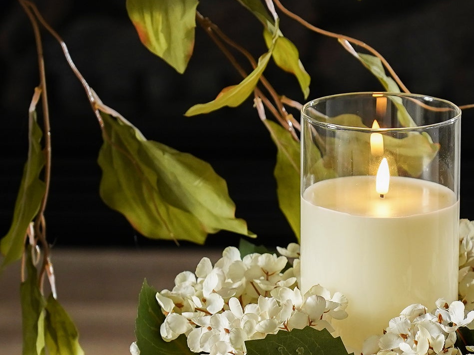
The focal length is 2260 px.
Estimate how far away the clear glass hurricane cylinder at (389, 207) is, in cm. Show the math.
Edges: (357, 93), (357, 353)
Physical size ≈ 15.7 cm
Size in the image = 353 - 93 = 260 px
Depth = focal length · physical size / size in the image = 2260 · 15.7 / 260 = 136.5 cm
